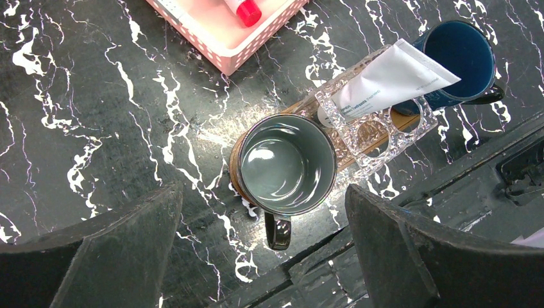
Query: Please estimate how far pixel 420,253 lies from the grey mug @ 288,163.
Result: 24.9 cm
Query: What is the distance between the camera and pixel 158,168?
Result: 33.3 cm
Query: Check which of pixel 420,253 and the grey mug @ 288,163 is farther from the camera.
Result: The grey mug @ 288,163
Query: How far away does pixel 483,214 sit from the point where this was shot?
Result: 40.5 cm
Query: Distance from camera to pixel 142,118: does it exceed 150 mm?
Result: Yes
